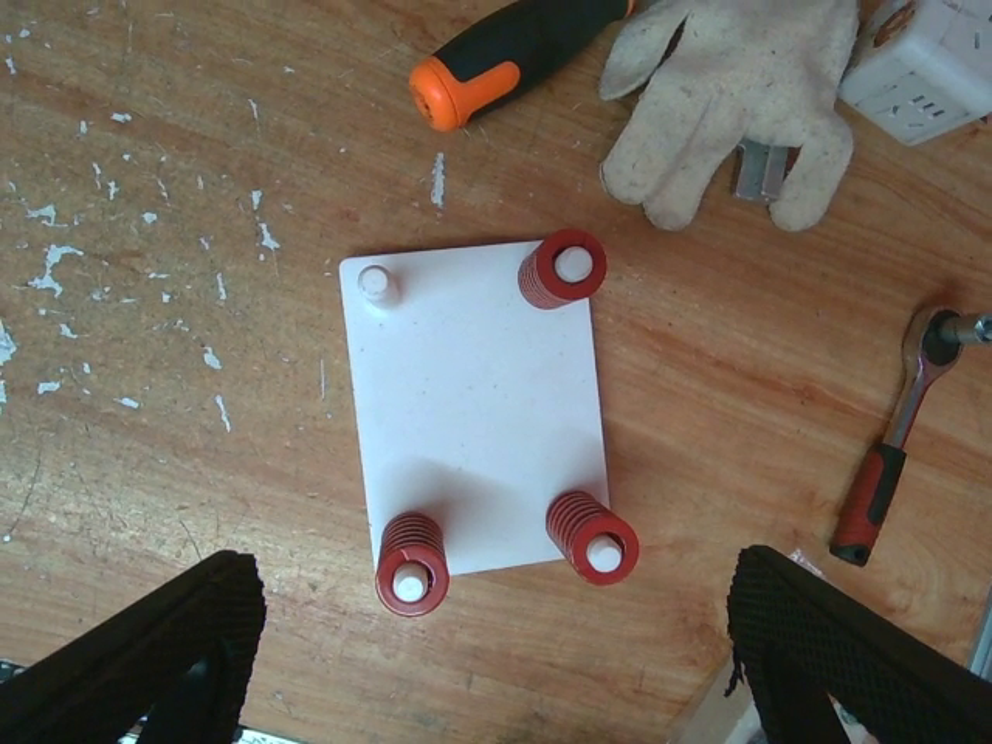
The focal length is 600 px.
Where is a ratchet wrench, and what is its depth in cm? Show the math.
Pixel: (941, 332)
Edge pixels: (830, 545), (961, 315)
Size in pixels = √((961 - 830)² + (545 - 315)²) = 265 px
True size ≈ 14.1 cm
Depth = focal length × true size / size in pixels = 600 × 14.1 / 265 = 31.9 cm
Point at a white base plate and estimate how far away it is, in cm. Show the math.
Pixel: (476, 394)
Edge pixels: (460, 248), (493, 567)
Size in pixels = √((493 - 460)² + (567 - 248)²) = 321 px
True size ≈ 15.8 cm
Depth = focal length × true size / size in pixels = 600 × 15.8 / 321 = 29.5 cm
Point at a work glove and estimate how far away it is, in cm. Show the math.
Pixel: (752, 70)
Edge pixels: (633, 115), (837, 115)
Size in pixels = 837 - 633 = 204 px
True size ≈ 10.0 cm
Depth = focal length × true size / size in pixels = 600 × 10.0 / 204 = 29.4 cm
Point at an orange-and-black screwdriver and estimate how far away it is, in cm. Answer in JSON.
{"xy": [515, 47], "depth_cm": 27.3}
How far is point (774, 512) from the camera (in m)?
0.331
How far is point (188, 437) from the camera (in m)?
0.296
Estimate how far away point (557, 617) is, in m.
0.319
